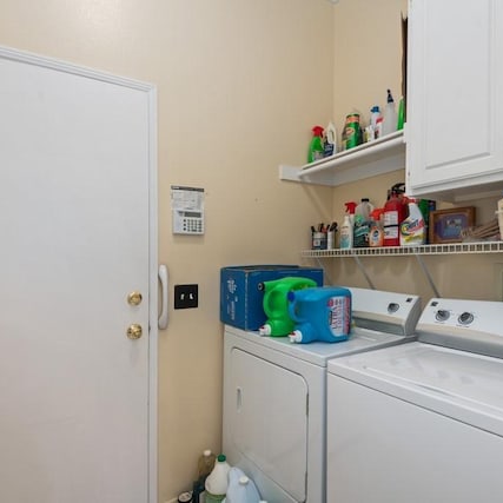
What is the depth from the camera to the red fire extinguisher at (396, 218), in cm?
173.5
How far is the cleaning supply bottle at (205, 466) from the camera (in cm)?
190.3
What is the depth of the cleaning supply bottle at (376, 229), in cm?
182.9
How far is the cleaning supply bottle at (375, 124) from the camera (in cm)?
188.8
